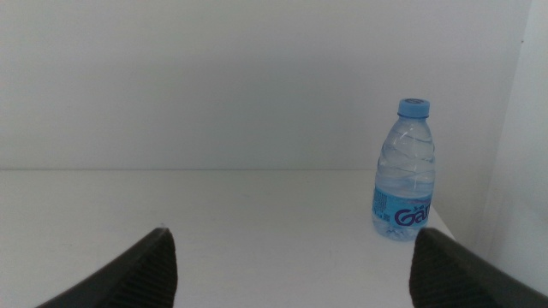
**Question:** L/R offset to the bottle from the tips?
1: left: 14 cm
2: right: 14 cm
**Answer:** 2

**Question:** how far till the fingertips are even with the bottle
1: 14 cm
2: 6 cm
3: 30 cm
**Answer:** 3

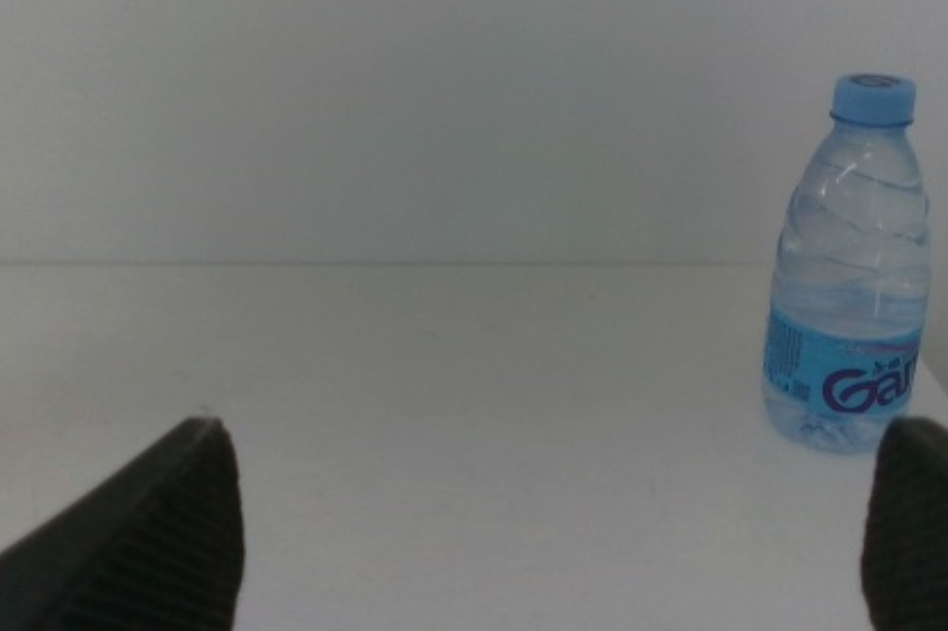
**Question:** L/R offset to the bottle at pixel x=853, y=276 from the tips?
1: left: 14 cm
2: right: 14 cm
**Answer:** 2

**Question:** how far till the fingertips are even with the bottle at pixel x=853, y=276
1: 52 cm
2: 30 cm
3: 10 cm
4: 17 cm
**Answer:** 2

